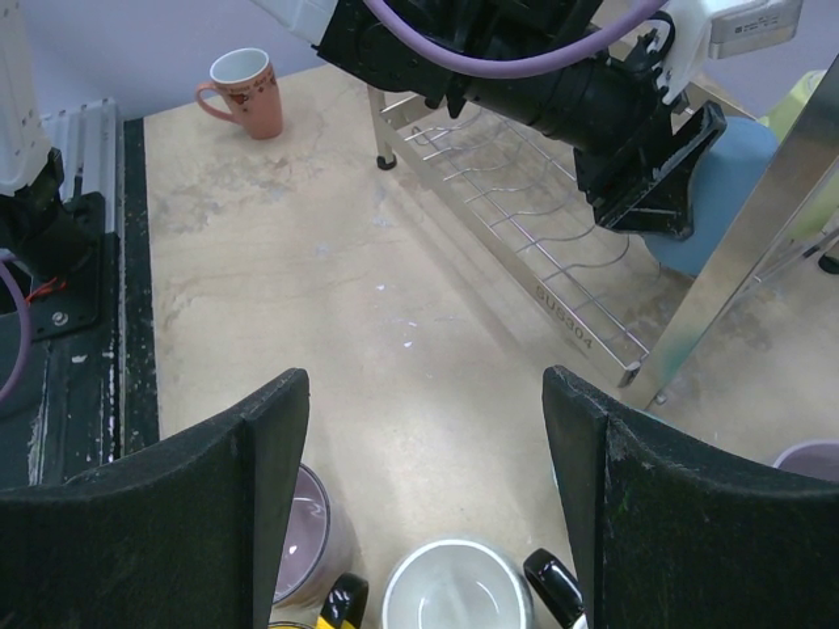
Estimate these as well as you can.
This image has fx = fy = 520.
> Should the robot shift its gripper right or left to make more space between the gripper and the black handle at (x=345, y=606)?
right
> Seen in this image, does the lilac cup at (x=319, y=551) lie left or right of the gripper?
left
